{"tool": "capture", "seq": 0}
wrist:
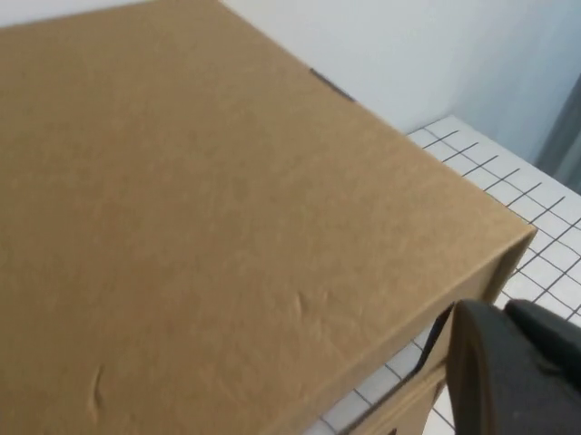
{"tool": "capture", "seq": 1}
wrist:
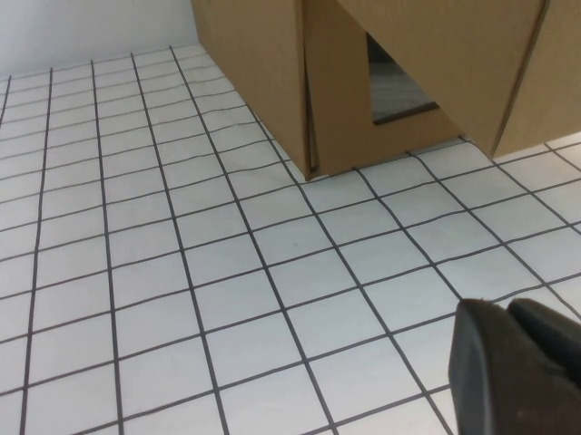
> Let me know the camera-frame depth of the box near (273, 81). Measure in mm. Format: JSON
{"answer_mm": 447}
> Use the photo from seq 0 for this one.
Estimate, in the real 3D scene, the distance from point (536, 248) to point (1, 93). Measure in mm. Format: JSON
{"answer_mm": 657}
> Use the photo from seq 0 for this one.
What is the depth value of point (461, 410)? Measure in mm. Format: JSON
{"answer_mm": 107}
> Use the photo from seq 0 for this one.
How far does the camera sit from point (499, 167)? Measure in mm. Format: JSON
{"answer_mm": 861}
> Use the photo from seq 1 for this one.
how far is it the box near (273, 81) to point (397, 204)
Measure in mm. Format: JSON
{"answer_mm": 143}
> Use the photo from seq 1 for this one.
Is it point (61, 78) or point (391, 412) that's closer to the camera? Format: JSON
{"answer": "point (391, 412)"}
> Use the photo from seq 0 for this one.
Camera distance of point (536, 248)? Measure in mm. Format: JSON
{"answer_mm": 739}
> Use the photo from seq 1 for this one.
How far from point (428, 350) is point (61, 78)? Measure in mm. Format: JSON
{"answer_mm": 593}
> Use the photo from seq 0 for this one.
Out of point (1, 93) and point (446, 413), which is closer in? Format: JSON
{"answer": "point (1, 93)"}
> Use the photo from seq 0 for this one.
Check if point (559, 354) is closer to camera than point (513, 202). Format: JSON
{"answer": true}
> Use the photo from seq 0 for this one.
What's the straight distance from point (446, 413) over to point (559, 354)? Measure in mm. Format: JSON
{"answer_mm": 498}
